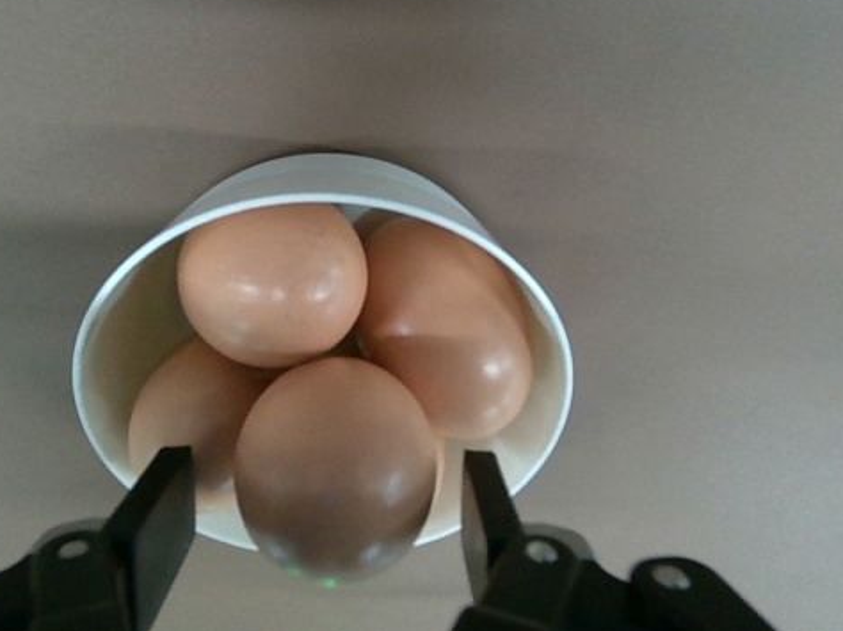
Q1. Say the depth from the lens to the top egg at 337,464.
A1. The depth is 12.9 cm.

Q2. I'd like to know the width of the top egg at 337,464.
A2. I'd say 4.1 cm.

